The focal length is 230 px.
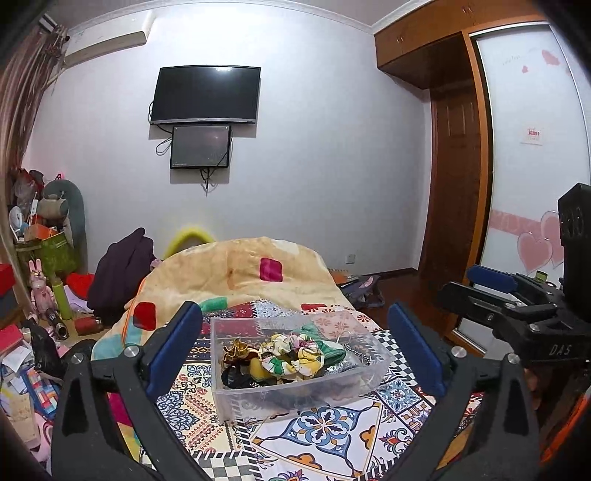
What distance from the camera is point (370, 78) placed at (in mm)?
1582

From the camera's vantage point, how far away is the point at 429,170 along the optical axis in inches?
77.45

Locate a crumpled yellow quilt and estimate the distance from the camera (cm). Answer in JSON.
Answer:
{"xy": [236, 274], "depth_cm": 75.2}

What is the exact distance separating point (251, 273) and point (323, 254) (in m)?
1.155

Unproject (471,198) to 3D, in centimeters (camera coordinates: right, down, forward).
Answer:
(152.3, -34.8, 150.8)

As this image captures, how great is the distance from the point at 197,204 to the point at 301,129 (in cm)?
91.6

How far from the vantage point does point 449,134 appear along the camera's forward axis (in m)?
1.649

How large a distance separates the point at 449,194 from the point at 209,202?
2.063m

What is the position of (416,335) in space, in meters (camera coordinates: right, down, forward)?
(0.052, 0.042, 0.082)

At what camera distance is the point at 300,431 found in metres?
0.217

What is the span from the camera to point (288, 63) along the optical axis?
135.2 centimetres

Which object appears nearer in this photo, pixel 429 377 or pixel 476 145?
pixel 429 377

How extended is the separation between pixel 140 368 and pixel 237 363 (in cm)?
25.7

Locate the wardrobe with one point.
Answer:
(525,148)

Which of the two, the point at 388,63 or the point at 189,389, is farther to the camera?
the point at 388,63

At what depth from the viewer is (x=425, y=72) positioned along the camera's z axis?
55.21 inches

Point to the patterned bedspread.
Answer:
(325, 437)

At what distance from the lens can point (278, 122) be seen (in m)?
1.466

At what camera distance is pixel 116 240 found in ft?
4.189

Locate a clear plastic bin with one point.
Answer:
(307,392)

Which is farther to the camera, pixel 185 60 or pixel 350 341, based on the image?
pixel 185 60
